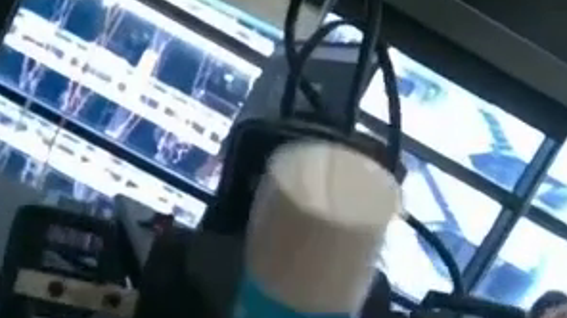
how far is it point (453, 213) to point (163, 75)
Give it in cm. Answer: About 179.1 centimeters apart.
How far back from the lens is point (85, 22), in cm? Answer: Estimated at 312.2 centimeters.
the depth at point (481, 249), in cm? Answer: 365.3 centimeters.
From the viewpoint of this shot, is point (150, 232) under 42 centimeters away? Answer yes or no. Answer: yes
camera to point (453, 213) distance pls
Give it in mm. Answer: Somewhere near 3627 millimeters.
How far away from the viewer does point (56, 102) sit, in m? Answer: 3.151 meters from the camera.
